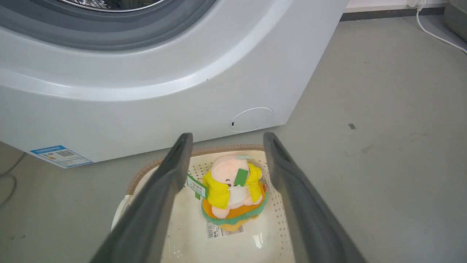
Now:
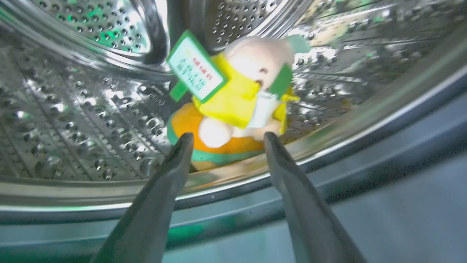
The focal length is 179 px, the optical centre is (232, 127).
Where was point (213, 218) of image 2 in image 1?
[117, 16]
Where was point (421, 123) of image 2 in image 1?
out of view
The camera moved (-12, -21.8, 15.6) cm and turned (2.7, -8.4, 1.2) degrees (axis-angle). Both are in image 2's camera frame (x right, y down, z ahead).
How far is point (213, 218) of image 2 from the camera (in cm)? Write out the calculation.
Same point in image 1: (117, 16)
Lens distortion: small
With the camera's turn undone = (117, 16) rotated by (-2.7, 8.4, -1.2) degrees = (152, 37)
Shift in y = 37 - 218 = -181 px
Pixels from centre = 37 - 127 = -90 px
Depth = (focal length × move down - pixels from centre × move ahead) / shift = (179 × (-21.8) - (-90) × 15.6) / (-181) = (-3902.2 - (-1404)) / (-181) = -2498.2 / (-181) = 13.8 cm
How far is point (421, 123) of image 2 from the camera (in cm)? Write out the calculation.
Same point in image 1: out of view, so can't triangulate
Estimated depth ≈ 9.6 cm
